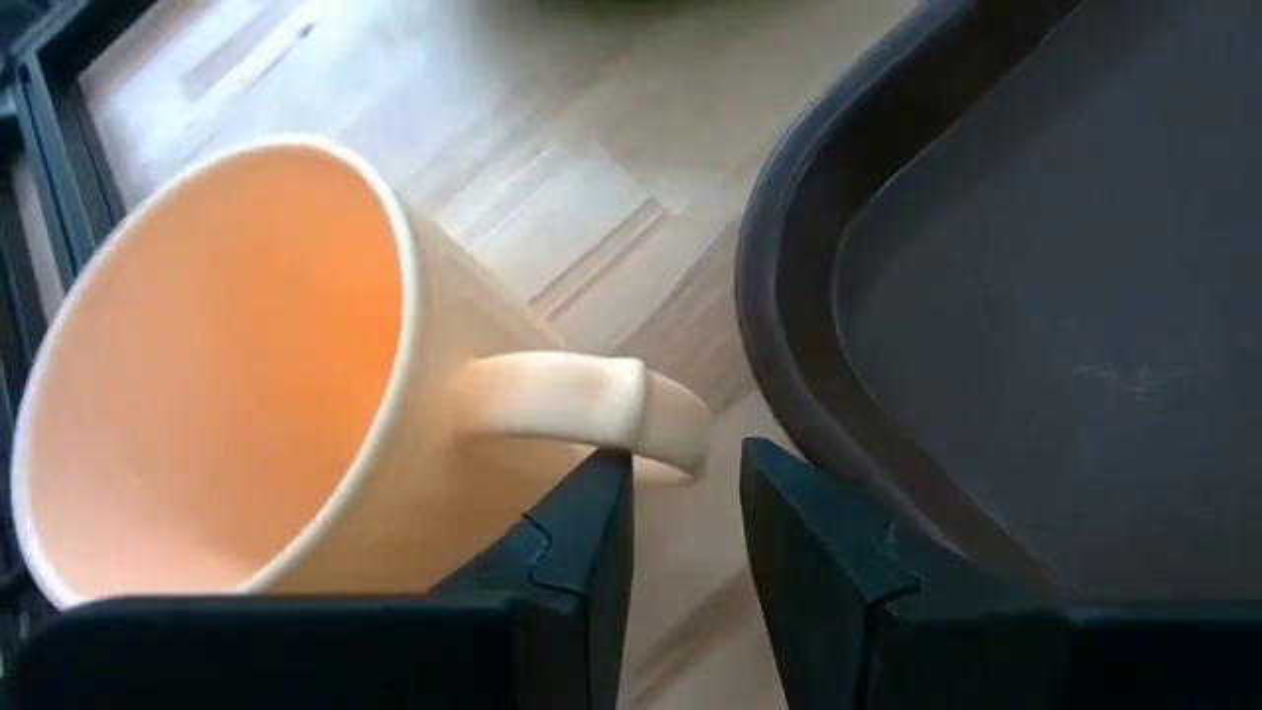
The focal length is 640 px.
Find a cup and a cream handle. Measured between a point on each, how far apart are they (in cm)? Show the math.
Cup: at (308, 411), depth ≈ 15.3 cm
Cream handle: at (576, 397), depth ≈ 10.0 cm
Offset in the image plane ≈ 7.0 cm
Depth offset = 15.3 - 10.0 = 5.3 cm
Straight-line distance = √(offset in the image plane² + depth offset²) = √(7.0² + 5.3²) = 8.8 cm
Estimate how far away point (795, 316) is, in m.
0.150
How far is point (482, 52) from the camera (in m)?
0.240
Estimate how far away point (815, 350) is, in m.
0.149
